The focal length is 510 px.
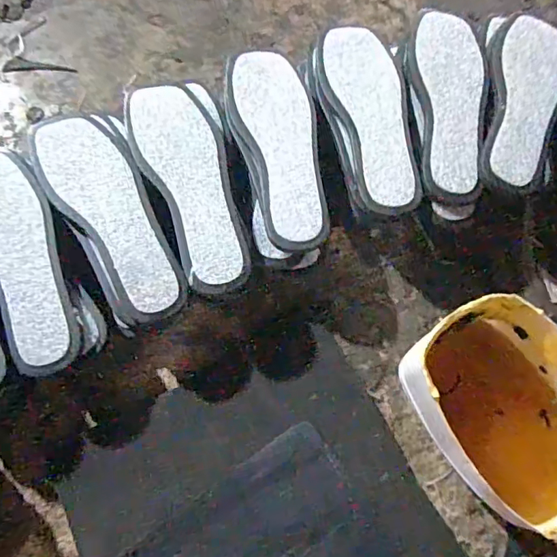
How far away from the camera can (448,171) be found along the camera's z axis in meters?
0.51

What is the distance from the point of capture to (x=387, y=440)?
519mm

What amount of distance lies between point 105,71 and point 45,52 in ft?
0.30

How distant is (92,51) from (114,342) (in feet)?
1.35

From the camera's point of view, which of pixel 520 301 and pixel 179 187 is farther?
pixel 179 187

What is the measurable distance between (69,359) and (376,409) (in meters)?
0.30

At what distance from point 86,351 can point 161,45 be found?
0.43 meters

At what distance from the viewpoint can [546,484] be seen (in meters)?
0.47

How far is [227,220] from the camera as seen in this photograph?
1.617 feet

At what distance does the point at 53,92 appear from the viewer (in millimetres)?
649

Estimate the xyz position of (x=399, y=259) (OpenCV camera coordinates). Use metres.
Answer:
(0.131, -0.021, 0.551)

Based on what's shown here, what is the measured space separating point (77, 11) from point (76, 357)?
50.0 cm

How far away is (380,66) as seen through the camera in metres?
0.55

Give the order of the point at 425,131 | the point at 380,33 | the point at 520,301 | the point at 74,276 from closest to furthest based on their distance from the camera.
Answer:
the point at 520,301 → the point at 74,276 → the point at 425,131 → the point at 380,33

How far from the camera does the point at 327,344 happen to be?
0.54m

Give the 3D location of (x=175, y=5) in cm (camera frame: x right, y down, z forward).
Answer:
(-14.1, -37.2, 69.1)

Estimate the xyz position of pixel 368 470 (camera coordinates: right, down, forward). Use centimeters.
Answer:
(9.1, 19.4, 51.4)

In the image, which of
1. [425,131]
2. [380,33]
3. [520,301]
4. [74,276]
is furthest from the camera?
[380,33]

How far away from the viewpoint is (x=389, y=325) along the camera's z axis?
1.805ft

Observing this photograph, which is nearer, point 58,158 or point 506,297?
point 506,297

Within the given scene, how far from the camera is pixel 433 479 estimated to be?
0.51 meters

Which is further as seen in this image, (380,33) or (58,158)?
(380,33)

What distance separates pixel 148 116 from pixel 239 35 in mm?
239
